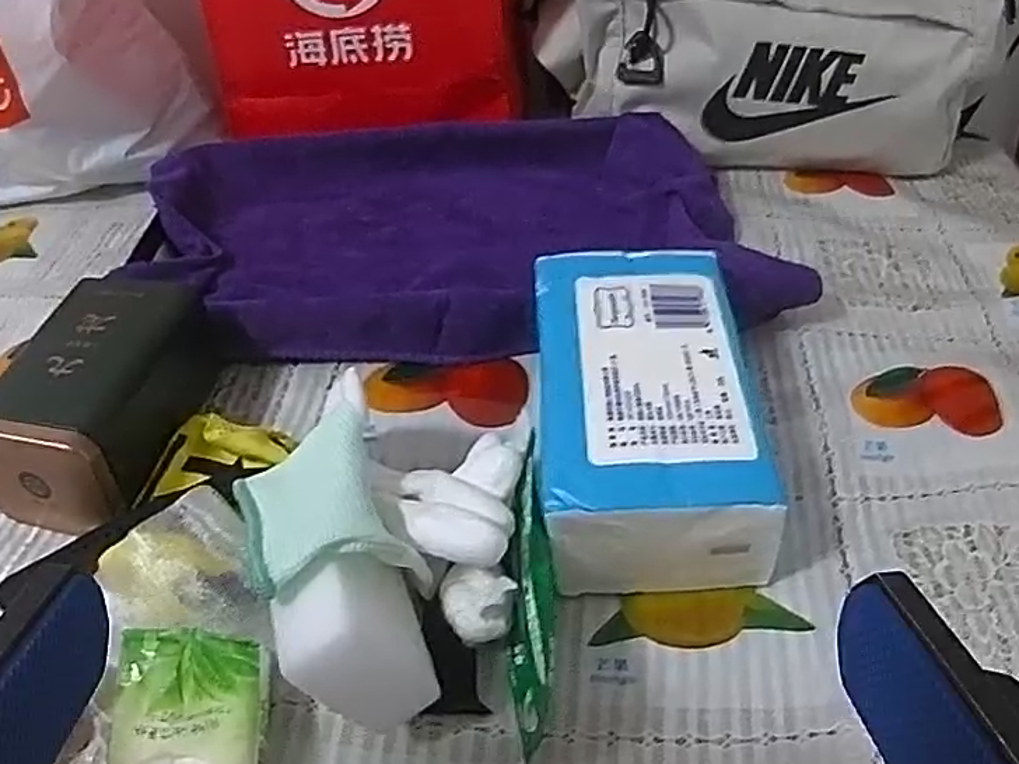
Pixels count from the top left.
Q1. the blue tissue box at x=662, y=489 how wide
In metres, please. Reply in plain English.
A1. Measured across, the blue tissue box at x=662, y=489 comes to 0.087 metres.

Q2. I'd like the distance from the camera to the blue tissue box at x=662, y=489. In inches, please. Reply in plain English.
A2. From where the picture was taken, the blue tissue box at x=662, y=489 is about 11.8 inches away.

